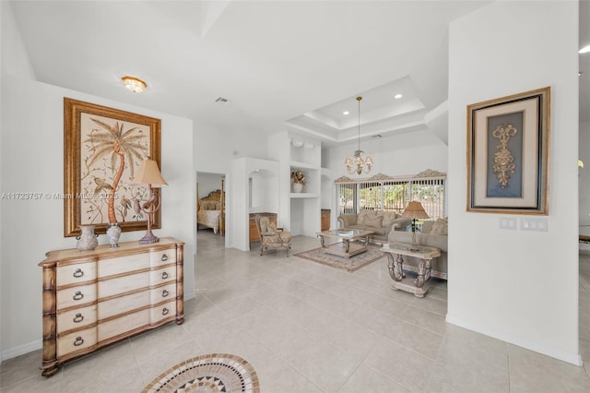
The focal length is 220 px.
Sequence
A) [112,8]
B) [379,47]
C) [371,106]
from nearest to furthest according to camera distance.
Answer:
[112,8]
[379,47]
[371,106]

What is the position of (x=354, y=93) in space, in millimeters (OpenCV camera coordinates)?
(1153, -1993, 4262)

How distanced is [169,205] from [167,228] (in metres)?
0.30

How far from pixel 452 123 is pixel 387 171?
4936mm

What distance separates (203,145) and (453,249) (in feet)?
18.8

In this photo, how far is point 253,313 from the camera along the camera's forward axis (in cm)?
269

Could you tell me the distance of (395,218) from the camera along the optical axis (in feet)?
21.8

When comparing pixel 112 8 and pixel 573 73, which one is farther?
pixel 112 8

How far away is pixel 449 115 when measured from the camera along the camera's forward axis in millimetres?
2506

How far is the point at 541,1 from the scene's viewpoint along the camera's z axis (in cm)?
199

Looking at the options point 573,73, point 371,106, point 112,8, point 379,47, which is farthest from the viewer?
point 371,106

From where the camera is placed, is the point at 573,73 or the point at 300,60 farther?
the point at 300,60

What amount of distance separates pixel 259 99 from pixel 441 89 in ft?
11.4

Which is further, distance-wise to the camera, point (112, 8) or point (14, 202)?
point (112, 8)

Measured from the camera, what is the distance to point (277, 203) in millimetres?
6836

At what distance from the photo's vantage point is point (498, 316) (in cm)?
219

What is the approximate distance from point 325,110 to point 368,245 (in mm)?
3968

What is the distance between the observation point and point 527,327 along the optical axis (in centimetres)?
205

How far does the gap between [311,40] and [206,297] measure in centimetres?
374

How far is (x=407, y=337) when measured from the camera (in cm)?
222

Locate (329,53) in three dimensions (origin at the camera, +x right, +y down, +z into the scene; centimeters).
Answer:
(48, -200, 306)

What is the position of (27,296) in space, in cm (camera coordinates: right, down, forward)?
(-249, 93, 204)

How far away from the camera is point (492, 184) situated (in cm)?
221
